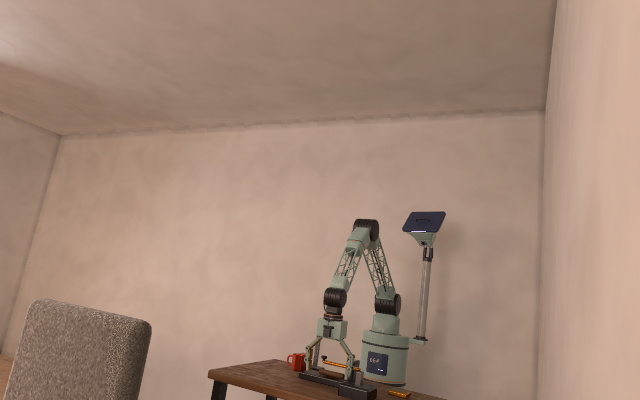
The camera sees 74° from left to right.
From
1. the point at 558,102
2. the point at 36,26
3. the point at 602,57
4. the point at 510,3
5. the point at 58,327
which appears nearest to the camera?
the point at 602,57

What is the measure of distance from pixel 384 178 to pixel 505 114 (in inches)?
38.92

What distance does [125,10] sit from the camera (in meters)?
2.49

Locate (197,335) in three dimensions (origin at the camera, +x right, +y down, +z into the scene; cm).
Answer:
(-108.1, 119.6, 371.9)

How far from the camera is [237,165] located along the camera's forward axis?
13.127ft

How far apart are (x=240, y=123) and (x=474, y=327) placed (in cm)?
269.6

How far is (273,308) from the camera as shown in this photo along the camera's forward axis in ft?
11.38

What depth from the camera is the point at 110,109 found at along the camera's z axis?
4167 millimetres

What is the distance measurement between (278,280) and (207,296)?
739mm

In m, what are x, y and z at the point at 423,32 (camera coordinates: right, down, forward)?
(0.566, -0.916, 2.304)

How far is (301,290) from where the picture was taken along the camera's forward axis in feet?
11.16

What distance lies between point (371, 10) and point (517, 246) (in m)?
1.78

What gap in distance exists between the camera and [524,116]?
118.02 inches

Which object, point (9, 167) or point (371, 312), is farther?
point (9, 167)

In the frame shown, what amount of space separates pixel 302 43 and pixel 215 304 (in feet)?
7.70

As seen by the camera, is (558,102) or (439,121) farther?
(439,121)

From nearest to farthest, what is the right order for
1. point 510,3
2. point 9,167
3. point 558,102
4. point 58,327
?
point 58,327 → point 558,102 → point 510,3 → point 9,167

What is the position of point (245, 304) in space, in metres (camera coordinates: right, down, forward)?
(-0.634, 0.890, 3.590)

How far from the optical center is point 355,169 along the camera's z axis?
11.358ft

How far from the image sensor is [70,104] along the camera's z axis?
4.18 m

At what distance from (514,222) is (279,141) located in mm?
2082

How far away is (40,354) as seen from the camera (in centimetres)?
136.8

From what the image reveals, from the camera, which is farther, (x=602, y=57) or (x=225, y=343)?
(x=225, y=343)
